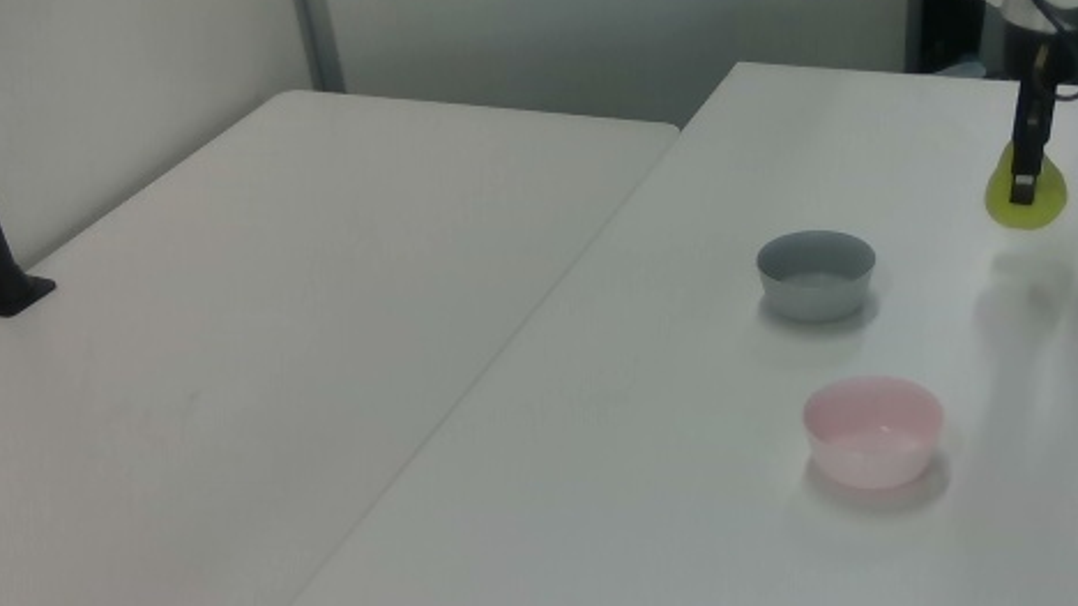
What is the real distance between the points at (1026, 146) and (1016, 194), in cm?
6.7
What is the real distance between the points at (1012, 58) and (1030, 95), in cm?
3.8
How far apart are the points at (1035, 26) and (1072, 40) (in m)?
0.041
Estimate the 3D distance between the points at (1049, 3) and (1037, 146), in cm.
19.1
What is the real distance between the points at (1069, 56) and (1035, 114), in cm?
5.8
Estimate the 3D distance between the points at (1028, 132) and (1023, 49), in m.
0.074
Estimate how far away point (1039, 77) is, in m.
1.280
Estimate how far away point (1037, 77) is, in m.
1.280
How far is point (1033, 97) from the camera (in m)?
1.294
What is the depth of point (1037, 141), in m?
1.289
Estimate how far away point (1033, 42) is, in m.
1.263
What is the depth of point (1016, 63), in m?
1.284
